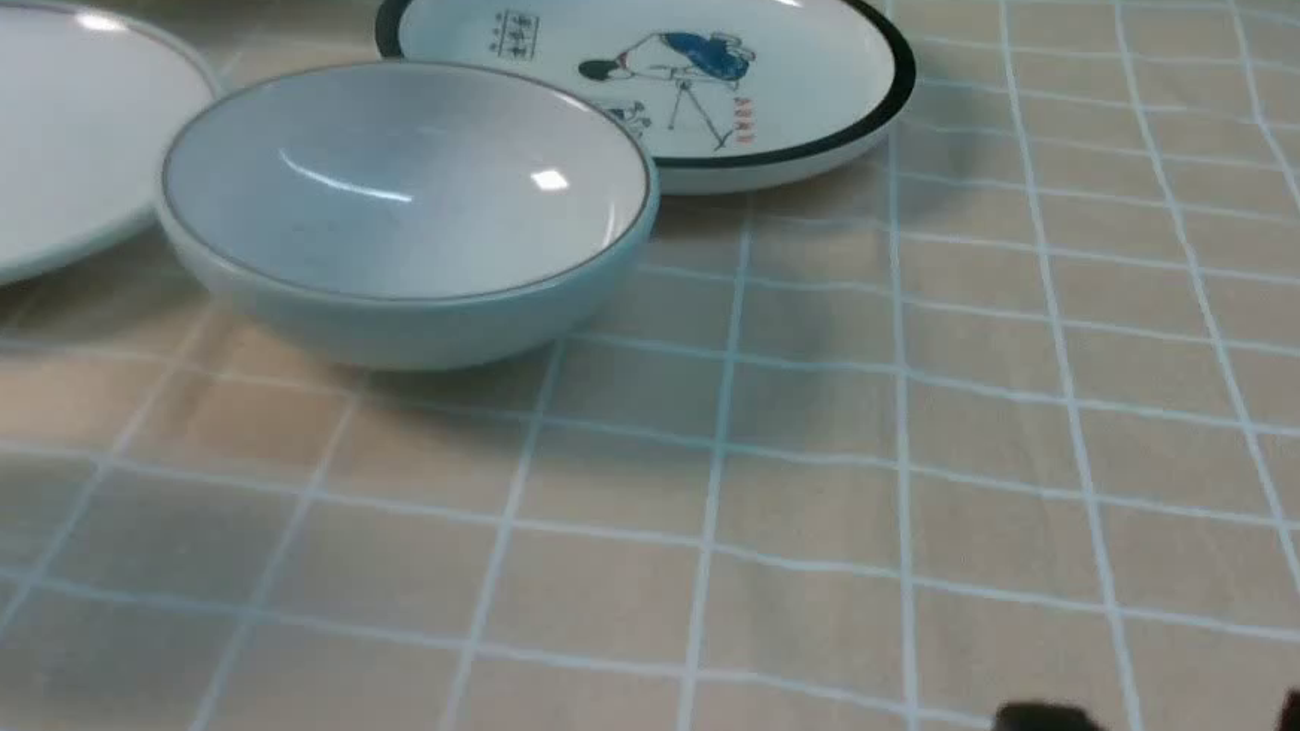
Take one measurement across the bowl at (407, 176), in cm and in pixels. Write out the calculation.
True span ≈ 12.1 cm
Edge pixels: (160, 215), (656, 215)
Span in pixels = 656 - 160 = 496 px
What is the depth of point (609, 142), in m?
0.381
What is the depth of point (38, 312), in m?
0.367
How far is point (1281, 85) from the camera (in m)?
0.543
